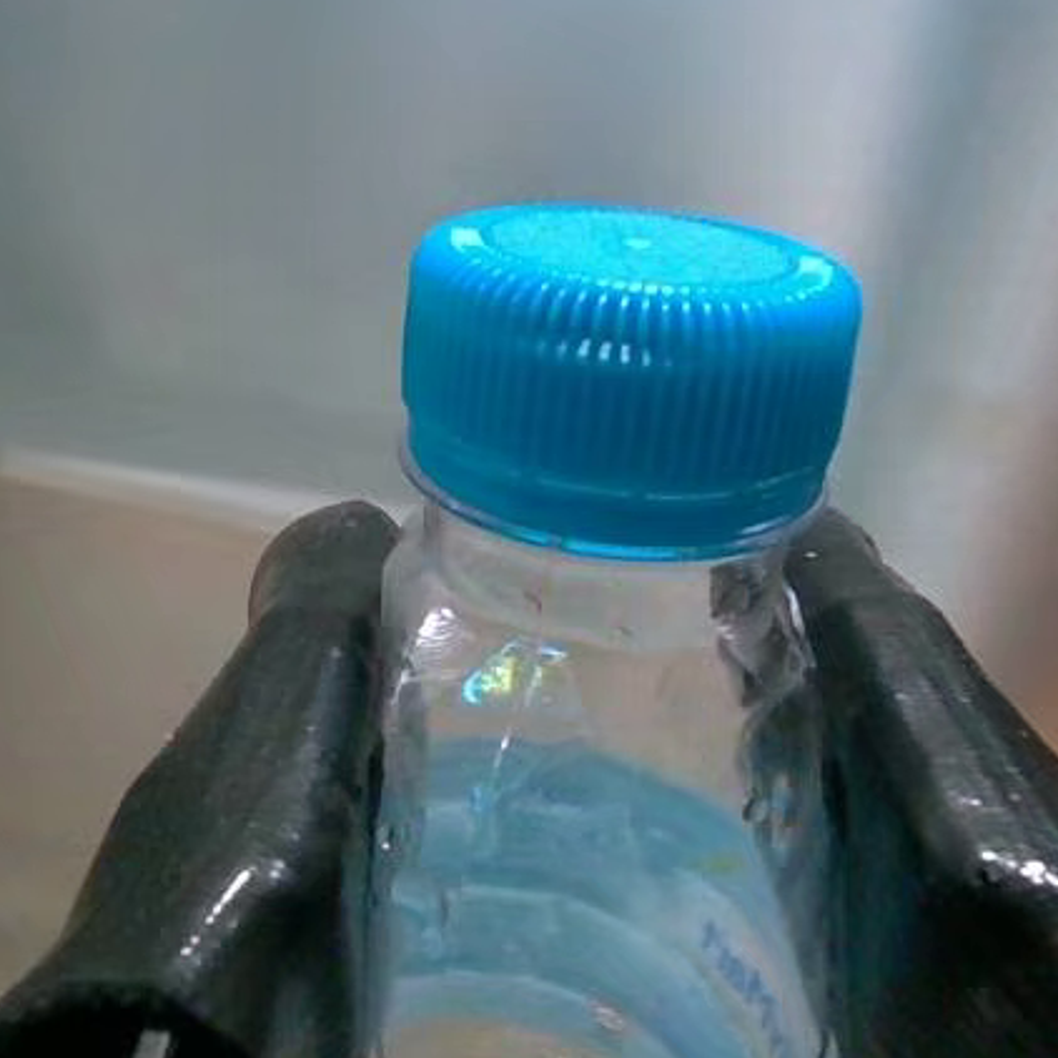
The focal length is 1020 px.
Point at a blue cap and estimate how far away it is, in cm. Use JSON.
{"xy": [628, 379], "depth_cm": 6.0}
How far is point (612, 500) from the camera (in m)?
0.064
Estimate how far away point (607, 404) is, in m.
0.061
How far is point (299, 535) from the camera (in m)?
0.086
